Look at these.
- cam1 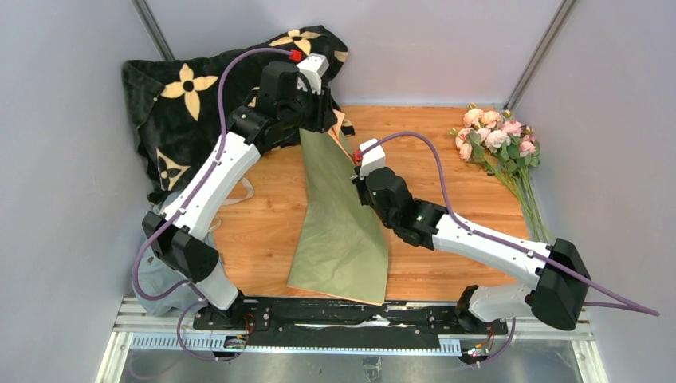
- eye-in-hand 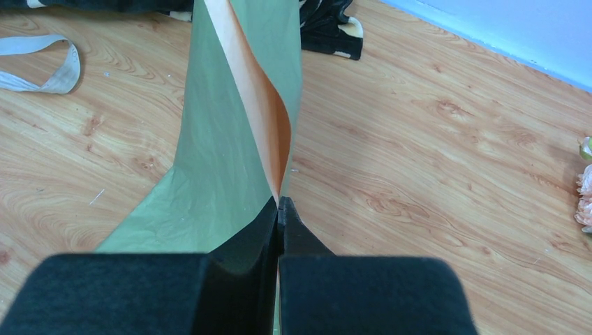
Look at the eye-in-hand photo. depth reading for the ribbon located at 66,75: 389 mm
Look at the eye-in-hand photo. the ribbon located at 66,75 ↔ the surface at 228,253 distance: 440 mm
